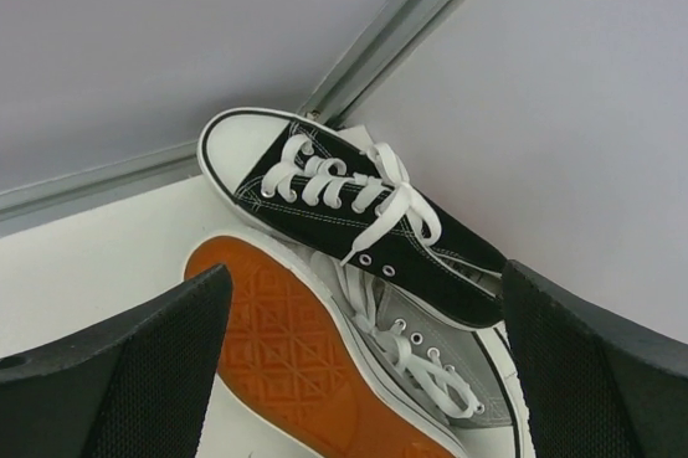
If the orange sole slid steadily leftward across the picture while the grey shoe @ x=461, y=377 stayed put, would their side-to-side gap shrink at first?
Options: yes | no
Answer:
no
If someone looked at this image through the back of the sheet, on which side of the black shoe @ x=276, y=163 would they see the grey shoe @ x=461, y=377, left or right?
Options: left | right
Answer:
left
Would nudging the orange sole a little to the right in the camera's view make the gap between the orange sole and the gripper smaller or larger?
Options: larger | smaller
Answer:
smaller
